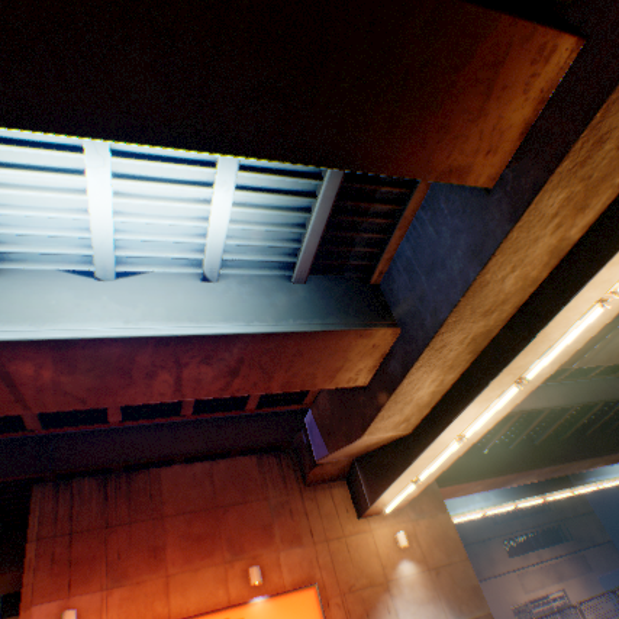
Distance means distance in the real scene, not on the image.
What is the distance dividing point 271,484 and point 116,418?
5191 mm

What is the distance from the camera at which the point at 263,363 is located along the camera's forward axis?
904 centimetres

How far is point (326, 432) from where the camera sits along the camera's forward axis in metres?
12.8

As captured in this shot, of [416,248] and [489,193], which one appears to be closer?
[489,193]

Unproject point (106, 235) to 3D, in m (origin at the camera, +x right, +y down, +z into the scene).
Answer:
(-3.17, -1.15, 7.48)

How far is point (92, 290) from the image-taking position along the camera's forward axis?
7.94 metres

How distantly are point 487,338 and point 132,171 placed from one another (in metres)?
6.86

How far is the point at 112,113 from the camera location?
16.2 feet

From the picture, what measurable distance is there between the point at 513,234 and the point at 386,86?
2841 mm

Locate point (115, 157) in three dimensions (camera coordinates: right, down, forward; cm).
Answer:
(-276, -217, 685)

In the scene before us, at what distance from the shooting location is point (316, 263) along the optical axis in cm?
946

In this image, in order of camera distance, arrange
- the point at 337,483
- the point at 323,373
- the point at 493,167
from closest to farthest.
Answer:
1. the point at 493,167
2. the point at 323,373
3. the point at 337,483

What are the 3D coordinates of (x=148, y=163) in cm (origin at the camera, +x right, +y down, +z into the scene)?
(-235, -214, 702)

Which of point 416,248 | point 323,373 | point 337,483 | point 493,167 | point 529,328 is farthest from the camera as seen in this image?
point 337,483

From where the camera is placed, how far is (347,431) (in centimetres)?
1162

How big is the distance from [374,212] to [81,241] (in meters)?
5.20

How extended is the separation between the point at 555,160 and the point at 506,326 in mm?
3516

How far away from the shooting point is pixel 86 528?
12.3 metres

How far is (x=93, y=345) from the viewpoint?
7.48 metres

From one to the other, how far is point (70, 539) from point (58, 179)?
968cm

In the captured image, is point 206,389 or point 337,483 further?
point 337,483

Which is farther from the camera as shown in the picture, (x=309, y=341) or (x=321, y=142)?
(x=309, y=341)

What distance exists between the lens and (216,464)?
14.3m
